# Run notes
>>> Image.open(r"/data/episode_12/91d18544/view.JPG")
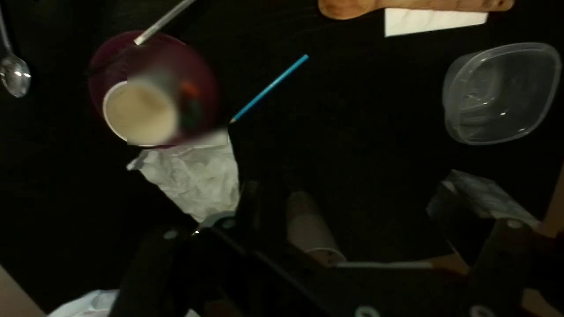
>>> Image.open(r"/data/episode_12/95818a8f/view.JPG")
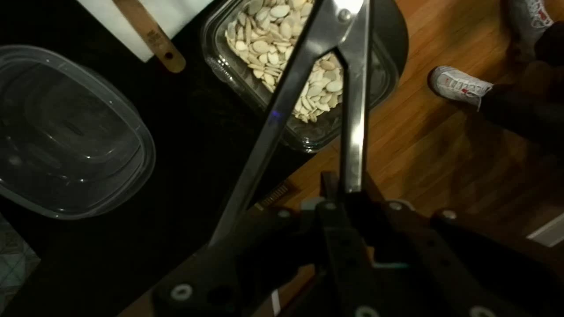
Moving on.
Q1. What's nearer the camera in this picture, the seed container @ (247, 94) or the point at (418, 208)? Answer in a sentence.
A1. Of the seed container @ (247, 94) and the point at (418, 208), the one in front from the camera's view is the seed container @ (247, 94).

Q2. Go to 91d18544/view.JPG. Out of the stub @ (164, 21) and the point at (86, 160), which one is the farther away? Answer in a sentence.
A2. Comparing the point at (86, 160) and the stub @ (164, 21), the more distant object is the point at (86, 160).

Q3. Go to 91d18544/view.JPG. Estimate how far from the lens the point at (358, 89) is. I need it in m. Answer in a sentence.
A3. The picture puts the point at (358, 89) at a depth of 0.548 meters.

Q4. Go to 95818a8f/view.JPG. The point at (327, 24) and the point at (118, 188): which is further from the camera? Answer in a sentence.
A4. Between the point at (327, 24) and the point at (118, 188), the object deeper in the scene is the point at (118, 188).

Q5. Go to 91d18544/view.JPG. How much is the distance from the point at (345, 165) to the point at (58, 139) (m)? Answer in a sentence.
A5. distance from the point at (345, 165) to the point at (58, 139) is roughly 0.502 meters

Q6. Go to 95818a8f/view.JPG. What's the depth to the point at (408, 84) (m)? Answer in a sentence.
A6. Measured from the camera, the point at (408, 84) is 1.253 meters away.

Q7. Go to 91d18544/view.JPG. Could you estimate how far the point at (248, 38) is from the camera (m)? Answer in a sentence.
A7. The point at (248, 38) is at a depth of 0.486 meters.

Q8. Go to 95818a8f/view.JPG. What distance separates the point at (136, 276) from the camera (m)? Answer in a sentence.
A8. The point at (136, 276) lies at roughly 0.520 meters from the camera.

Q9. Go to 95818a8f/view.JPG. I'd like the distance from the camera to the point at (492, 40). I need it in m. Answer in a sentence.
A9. Relative to the camera, the point at (492, 40) sits at a depth of 1.206 meters.

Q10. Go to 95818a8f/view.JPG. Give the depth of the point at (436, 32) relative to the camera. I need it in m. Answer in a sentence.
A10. Along the camera's viewing axis, the point at (436, 32) is 1.165 meters out.

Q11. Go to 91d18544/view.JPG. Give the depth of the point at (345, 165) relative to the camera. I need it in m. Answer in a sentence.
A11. Measured from the camera, the point at (345, 165) is 0.624 meters away.

